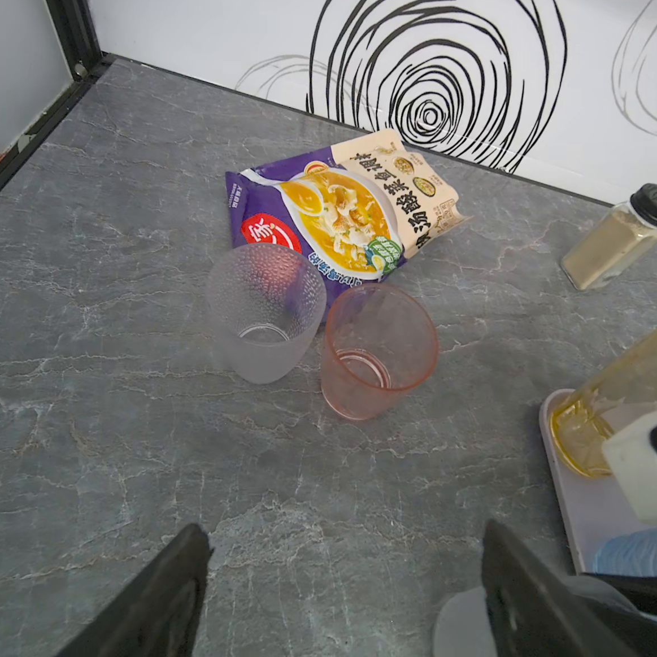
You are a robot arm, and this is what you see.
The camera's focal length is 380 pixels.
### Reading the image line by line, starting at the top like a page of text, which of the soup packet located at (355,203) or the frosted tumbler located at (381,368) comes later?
the frosted tumbler

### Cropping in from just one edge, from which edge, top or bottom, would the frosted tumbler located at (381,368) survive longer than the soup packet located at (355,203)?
top

